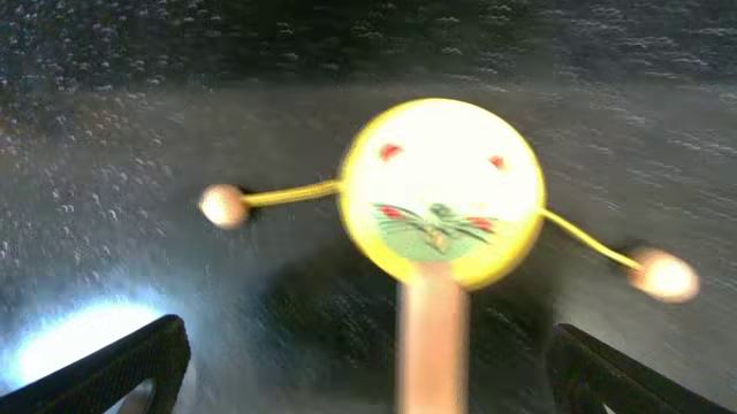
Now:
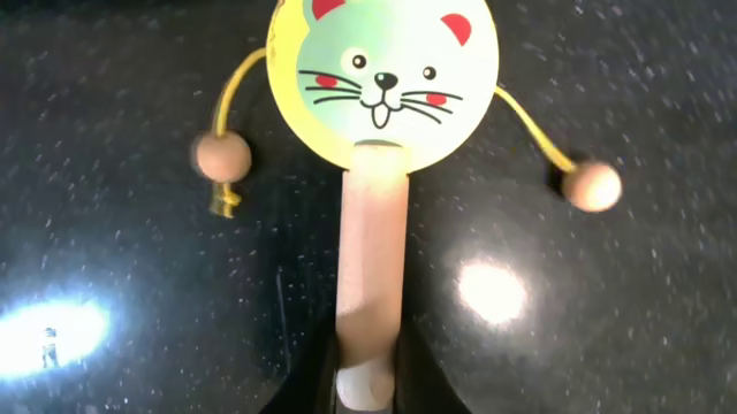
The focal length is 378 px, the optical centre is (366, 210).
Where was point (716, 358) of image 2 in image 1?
out of view
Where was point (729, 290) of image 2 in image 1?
out of view
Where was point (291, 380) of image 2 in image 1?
on the gripper
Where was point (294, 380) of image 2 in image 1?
on the gripper
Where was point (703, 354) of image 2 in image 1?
out of view
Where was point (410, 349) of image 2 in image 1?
on the gripper
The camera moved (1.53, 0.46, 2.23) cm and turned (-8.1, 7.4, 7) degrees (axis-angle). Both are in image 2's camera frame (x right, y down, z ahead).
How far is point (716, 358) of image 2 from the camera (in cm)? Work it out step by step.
Match in image 1: out of view, so can't triangulate
Depth by eye ≈ 10.3 cm
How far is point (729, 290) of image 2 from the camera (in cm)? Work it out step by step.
Match in image 1: out of view, so can't triangulate
Depth by eye ≈ 10.1 cm
